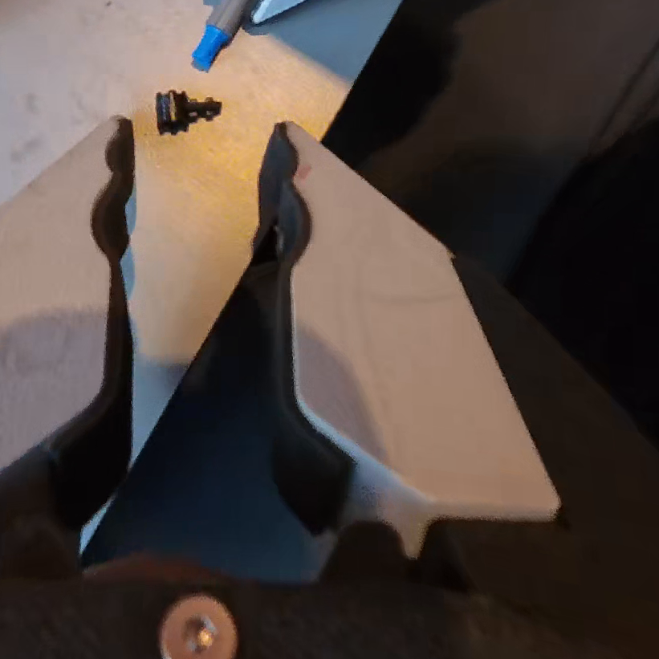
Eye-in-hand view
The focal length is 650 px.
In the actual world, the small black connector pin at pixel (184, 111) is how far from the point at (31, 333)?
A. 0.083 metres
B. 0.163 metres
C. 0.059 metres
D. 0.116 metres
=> A. 0.083 metres
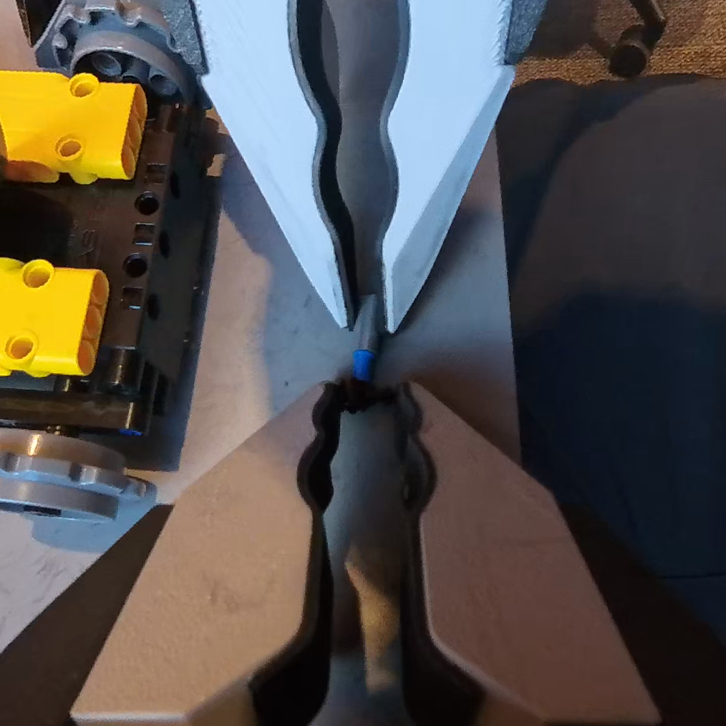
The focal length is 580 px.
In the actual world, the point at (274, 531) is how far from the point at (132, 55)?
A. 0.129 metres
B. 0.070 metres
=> A. 0.129 metres
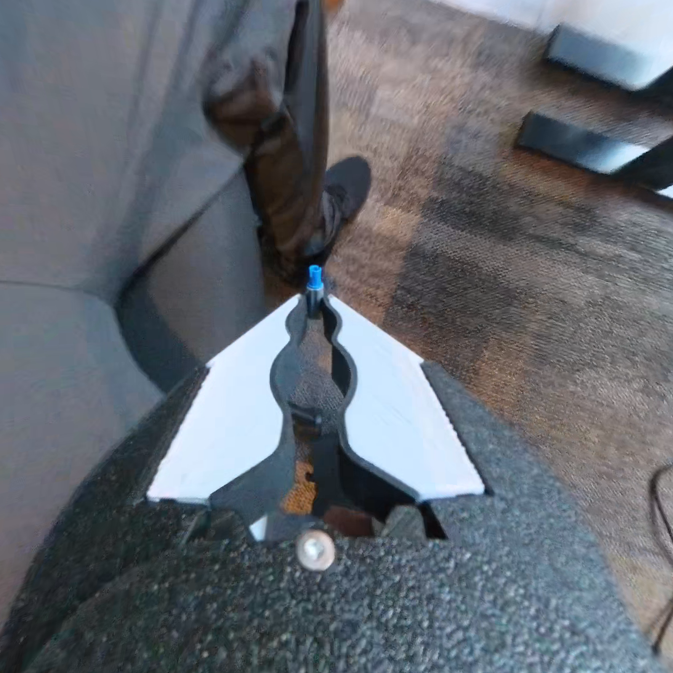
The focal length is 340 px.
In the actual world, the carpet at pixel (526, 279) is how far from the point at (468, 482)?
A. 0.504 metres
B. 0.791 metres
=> B. 0.791 metres
